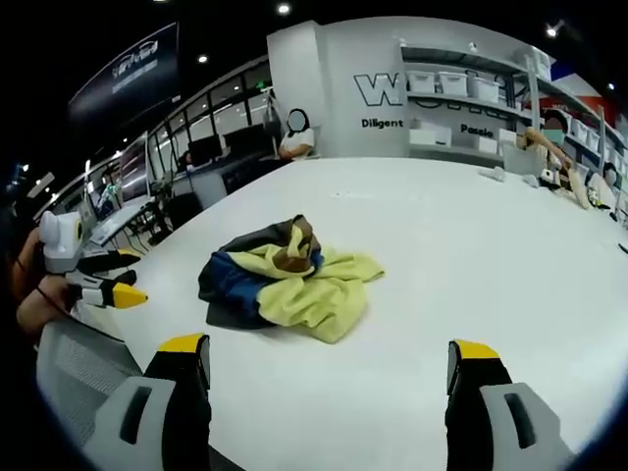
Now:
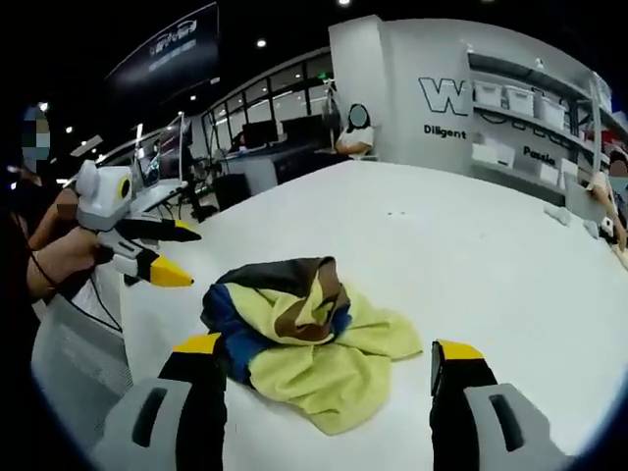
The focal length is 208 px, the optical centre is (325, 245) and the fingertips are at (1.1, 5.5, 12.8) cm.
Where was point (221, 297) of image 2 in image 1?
[222, 260]
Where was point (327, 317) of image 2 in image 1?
[306, 254]
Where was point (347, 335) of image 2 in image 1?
[324, 270]
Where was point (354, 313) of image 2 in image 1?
[325, 254]
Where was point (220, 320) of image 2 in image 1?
[224, 277]
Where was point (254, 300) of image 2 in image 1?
[249, 255]
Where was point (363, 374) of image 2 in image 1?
[343, 290]
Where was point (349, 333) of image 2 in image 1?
[325, 268]
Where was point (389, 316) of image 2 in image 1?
[352, 252]
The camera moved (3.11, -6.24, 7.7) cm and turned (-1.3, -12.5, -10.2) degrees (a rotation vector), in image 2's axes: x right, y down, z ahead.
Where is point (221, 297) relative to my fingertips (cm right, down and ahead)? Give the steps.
Same point in image 1: (222, 260)
Lens distortion: too large to triangulate
Depth by eye ≈ 19.8 cm
Right of the camera ≈ -11.2 cm
Down from the camera ≈ 5.6 cm
Offset = (right, down, depth) - fingertips = (-11.2, 5.6, 19.8) - (1.1, 5.5, 12.8) = (-12.3, 0.1, 7.0) cm
Between the fingers? no
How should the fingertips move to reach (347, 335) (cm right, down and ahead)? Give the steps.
Same point in image 1: (324, 270)
Lens distortion: too large to triangulate
Depth by eye ≈ 20.2 cm
Right of the camera ≈ 2.3 cm
Down from the camera ≈ 9.4 cm
Offset = (right, down, depth) - fingertips = (2.3, 9.4, 20.2) - (1.1, 5.5, 12.8) = (1.2, 3.9, 7.4) cm
Between the fingers? no
